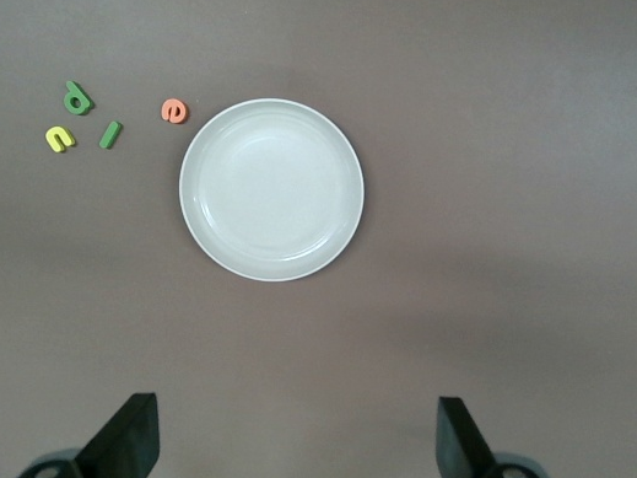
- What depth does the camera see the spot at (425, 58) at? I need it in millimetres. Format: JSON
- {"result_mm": 501}
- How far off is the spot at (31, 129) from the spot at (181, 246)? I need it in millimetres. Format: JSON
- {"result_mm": 205}
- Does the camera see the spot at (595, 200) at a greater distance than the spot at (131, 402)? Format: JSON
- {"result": true}
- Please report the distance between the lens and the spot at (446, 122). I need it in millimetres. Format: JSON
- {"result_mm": 516}
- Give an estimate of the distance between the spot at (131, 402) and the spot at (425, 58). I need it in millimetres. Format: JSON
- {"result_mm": 464}
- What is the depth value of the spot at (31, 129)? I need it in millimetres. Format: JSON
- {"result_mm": 527}
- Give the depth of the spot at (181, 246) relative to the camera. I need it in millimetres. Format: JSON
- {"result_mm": 556}
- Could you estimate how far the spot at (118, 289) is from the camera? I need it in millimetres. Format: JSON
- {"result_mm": 570}
